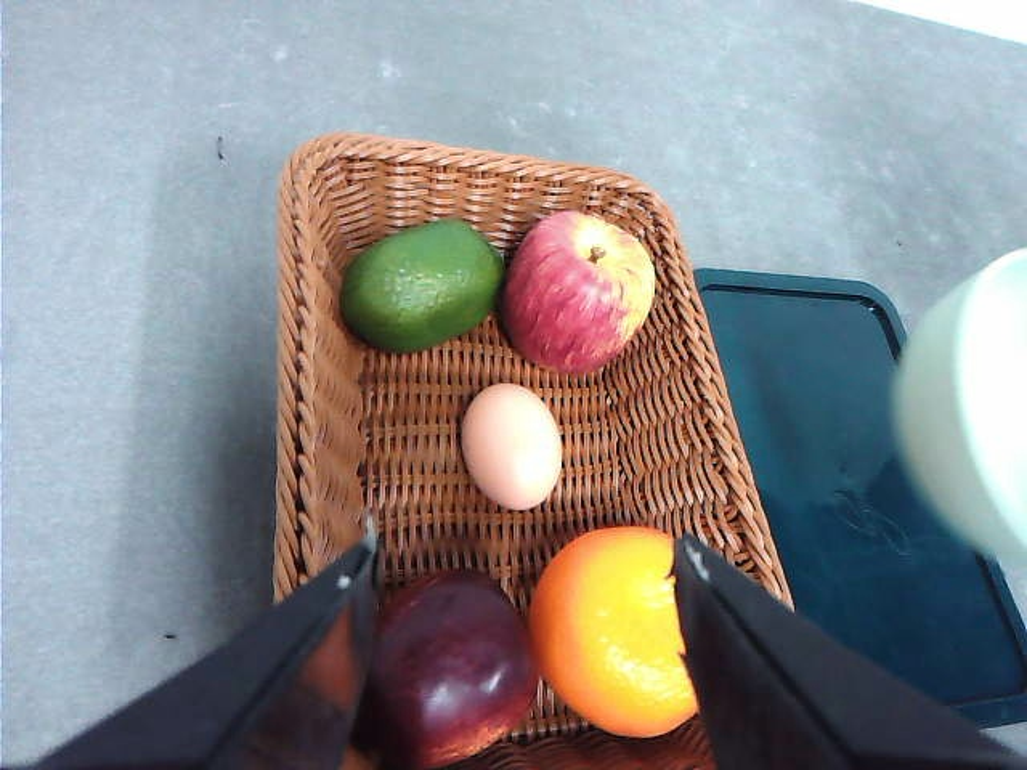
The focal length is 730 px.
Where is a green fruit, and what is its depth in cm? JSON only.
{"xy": [422, 287], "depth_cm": 31.7}
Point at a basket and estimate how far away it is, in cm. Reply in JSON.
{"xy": [369, 417], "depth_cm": 33.8}
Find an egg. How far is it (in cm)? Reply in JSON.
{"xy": [511, 445], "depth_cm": 31.1}
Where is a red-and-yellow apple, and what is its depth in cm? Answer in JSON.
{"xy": [580, 289], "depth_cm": 32.4}
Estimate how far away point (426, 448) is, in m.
0.34
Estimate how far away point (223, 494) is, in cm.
31.2
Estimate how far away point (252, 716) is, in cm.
7.9
